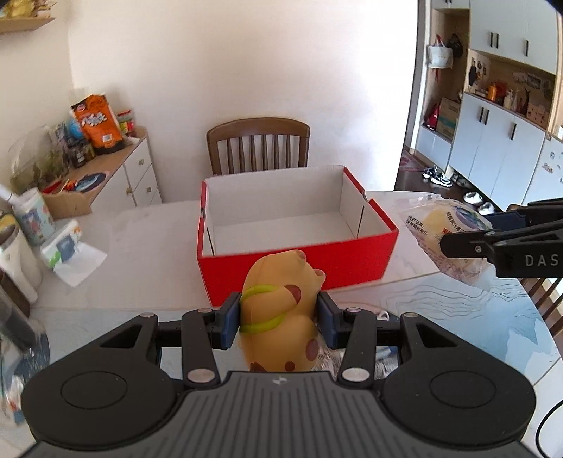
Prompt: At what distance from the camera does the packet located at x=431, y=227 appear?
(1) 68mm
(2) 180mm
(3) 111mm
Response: 2

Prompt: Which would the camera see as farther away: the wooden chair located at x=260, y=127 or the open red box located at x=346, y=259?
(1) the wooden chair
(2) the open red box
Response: 1

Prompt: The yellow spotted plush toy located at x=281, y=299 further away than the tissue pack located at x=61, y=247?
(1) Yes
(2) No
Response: 2

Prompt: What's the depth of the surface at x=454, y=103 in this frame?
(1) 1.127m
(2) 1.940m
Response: 2

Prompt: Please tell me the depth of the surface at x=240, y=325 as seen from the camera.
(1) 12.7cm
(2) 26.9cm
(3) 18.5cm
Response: 1

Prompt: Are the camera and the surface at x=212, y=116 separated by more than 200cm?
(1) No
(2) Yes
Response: 1

